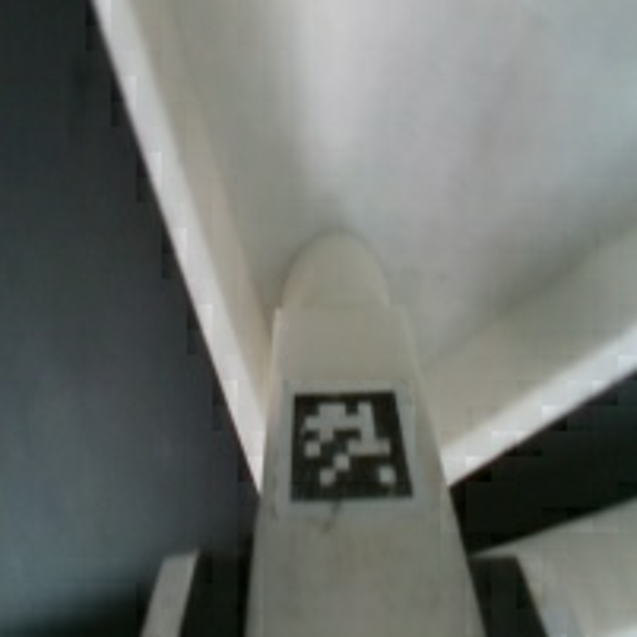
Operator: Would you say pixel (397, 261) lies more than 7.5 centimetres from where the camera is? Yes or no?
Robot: Yes.
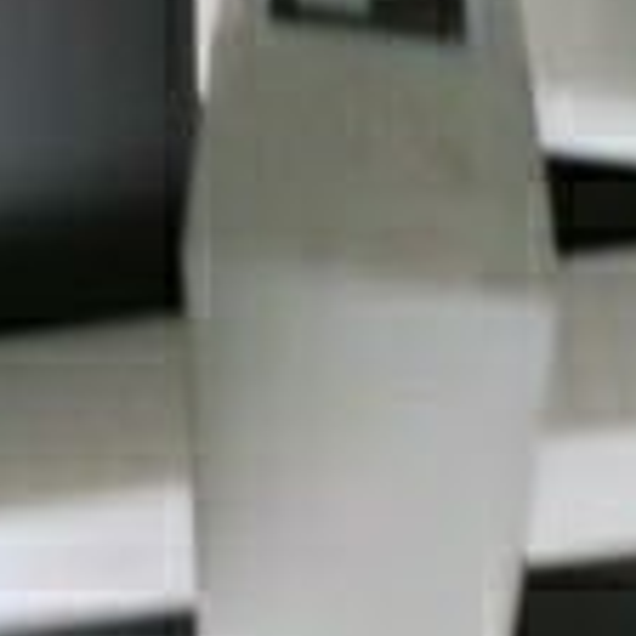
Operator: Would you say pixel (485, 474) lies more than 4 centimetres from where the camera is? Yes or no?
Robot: Yes.
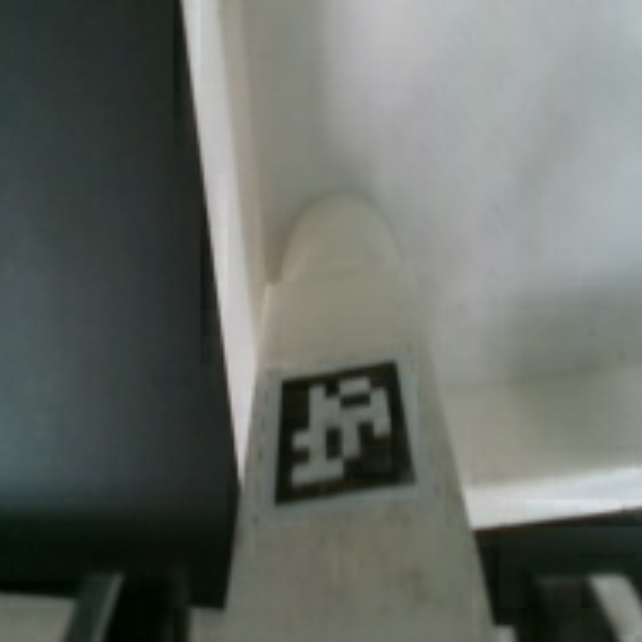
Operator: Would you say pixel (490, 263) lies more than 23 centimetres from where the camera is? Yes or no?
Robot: No.
